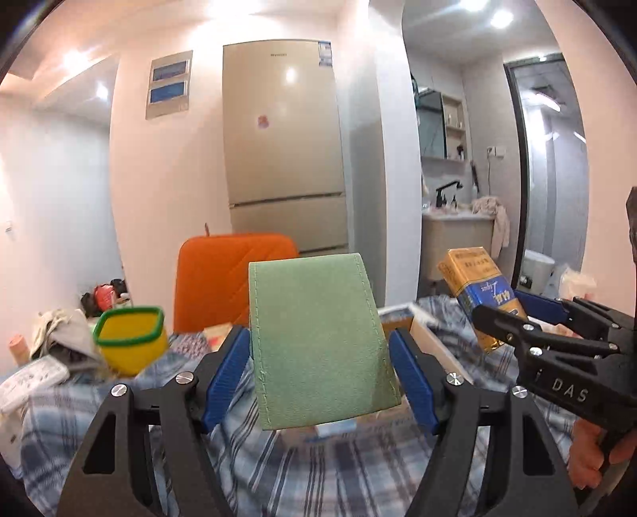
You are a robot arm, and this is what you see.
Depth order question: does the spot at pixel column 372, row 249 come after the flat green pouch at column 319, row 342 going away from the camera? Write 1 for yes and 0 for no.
1
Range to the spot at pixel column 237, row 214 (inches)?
~38.4 inches
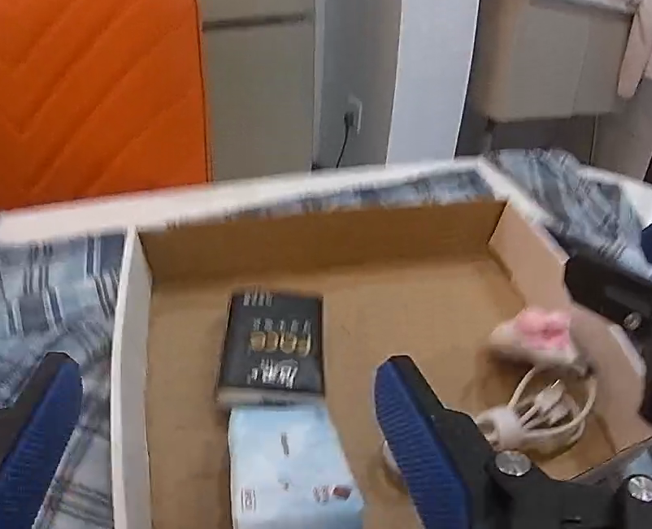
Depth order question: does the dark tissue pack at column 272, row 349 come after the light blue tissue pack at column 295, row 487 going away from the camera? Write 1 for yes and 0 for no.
1
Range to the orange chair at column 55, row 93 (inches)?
~14.3 inches
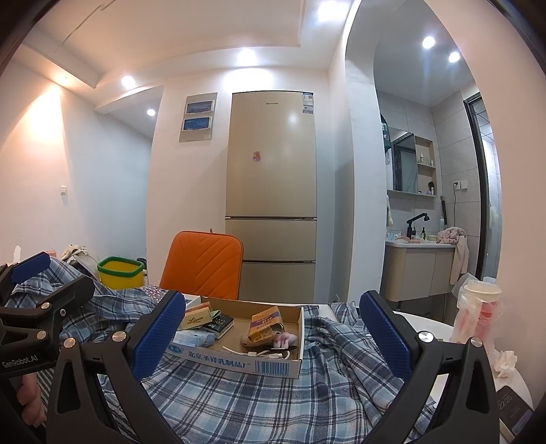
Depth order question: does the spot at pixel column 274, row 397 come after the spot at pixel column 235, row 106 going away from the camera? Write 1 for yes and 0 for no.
0
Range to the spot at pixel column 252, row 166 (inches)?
~45.1 inches
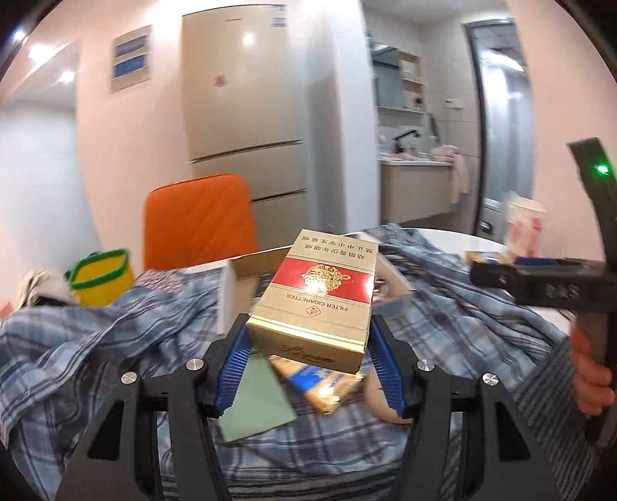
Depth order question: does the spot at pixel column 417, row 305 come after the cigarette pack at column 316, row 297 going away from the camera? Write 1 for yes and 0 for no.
1
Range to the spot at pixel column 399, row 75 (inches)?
~56.0 inches
